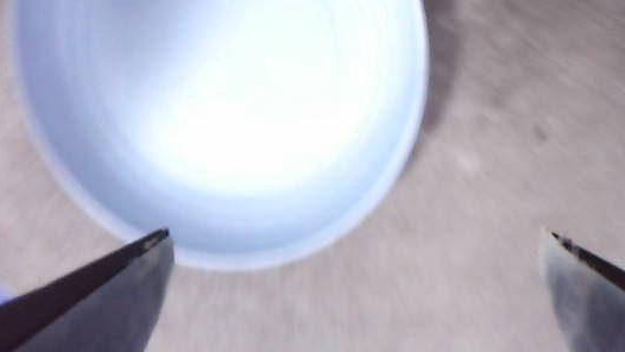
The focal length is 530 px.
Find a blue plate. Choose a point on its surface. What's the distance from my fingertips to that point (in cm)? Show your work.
Where the fingertips would meet: at (367, 244), depth ~ 13.4 cm
Blue plate: at (216, 48), depth ~ 26.6 cm
Forward = object depth - fingertip depth = 26.6 - 13.4 = 13.2 cm
Right of the fingertips ~ -7.5 cm
Down from the fingertips ~ -7.2 cm
Straight-line distance = sqrt(forward**2 + right**2 + down**2) = sqrt(13.2**2 + (-7.5)**2 + (-7.2)**2) = 16.8 cm
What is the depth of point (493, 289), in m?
0.27
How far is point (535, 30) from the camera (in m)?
0.24
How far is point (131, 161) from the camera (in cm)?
28.9
